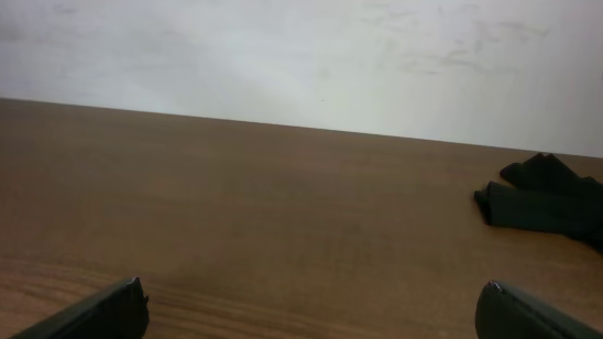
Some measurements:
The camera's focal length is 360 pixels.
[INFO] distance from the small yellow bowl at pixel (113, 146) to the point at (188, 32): no small yellow bowl in view
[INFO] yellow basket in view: no
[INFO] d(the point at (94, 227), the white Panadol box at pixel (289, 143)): can't see any white Panadol box
